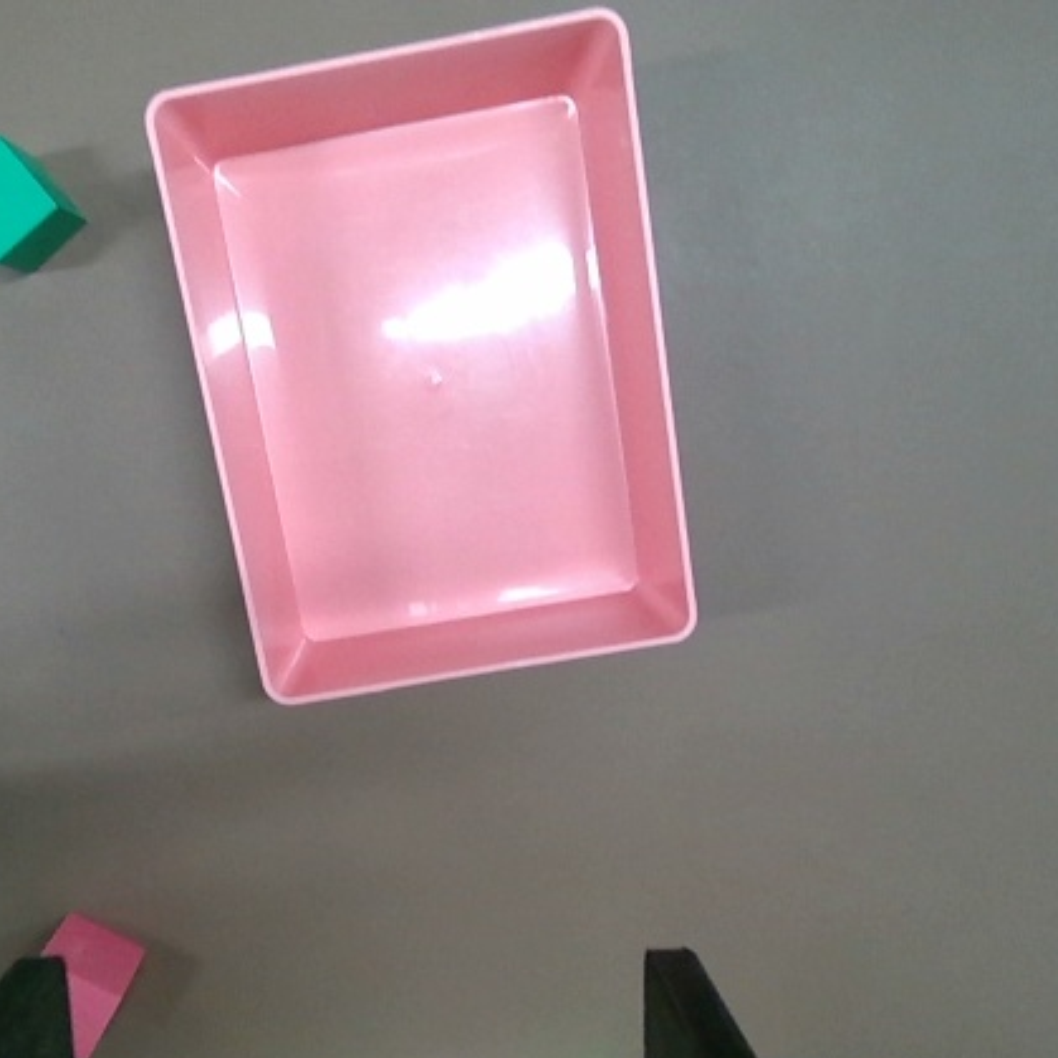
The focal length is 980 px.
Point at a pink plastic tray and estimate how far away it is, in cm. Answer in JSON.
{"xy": [412, 238], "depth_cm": 58.8}
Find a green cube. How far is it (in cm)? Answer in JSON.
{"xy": [3, 195], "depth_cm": 53.6}
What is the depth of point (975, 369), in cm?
60.2
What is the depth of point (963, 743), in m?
0.655
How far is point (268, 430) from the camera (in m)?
0.613
